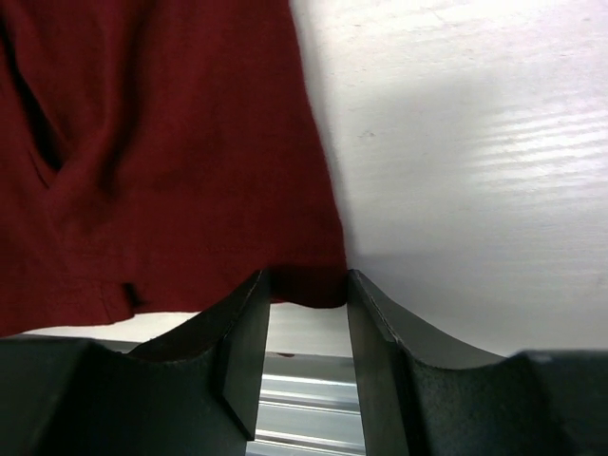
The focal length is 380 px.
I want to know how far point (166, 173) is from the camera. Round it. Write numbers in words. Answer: Fifteen centimetres
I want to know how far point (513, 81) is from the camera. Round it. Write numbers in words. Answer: Eleven centimetres
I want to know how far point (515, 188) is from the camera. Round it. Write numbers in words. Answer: Twelve centimetres
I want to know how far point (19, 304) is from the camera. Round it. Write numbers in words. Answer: Twenty-one centimetres
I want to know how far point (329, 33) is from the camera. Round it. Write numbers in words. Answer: Twelve centimetres
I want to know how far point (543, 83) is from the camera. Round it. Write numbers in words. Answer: Eleven centimetres
